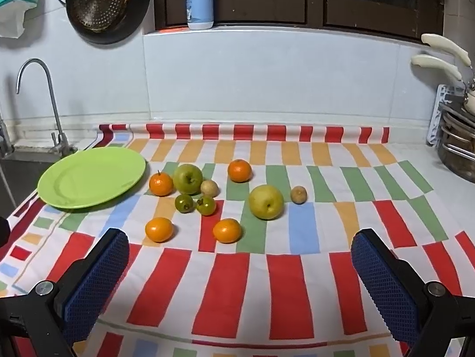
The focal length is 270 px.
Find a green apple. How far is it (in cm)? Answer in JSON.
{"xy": [266, 203], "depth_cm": 35.9}
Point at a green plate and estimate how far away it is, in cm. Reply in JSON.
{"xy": [90, 177], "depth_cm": 46.0}
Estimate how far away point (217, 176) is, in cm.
48.2
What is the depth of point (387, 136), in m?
0.592
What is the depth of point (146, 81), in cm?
59.4
